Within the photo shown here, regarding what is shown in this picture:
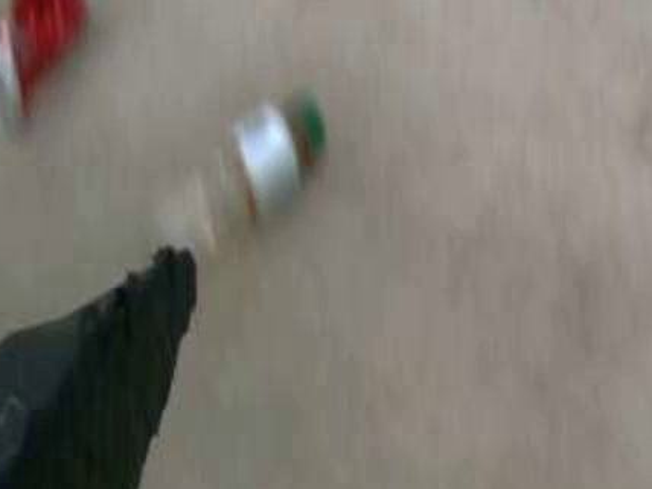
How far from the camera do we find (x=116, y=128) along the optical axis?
68.6 cm

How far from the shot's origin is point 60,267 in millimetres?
614

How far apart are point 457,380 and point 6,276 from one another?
351mm

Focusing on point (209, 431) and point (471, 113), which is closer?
point (209, 431)

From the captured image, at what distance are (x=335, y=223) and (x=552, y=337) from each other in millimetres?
198

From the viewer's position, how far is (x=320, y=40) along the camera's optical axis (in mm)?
757

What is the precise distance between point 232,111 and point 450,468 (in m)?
0.32

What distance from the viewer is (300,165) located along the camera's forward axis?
25.13 inches

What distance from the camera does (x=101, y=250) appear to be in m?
0.62

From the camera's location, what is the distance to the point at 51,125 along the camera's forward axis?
685 mm

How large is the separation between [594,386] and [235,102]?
0.38 metres

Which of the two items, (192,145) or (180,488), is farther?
(192,145)

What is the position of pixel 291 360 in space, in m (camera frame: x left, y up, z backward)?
(0.023, -0.066, -0.579)

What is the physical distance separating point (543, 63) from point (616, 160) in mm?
118

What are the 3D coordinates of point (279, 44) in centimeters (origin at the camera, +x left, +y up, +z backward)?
(4.1, 14.8, -75.1)

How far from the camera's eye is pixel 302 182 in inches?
26.15

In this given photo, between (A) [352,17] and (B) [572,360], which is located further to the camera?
(A) [352,17]

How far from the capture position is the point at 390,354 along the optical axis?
0.58 metres

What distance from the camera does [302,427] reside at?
1.813ft

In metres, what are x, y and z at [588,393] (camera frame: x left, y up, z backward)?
(-0.214, -0.090, -0.572)

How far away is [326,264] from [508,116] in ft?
0.75
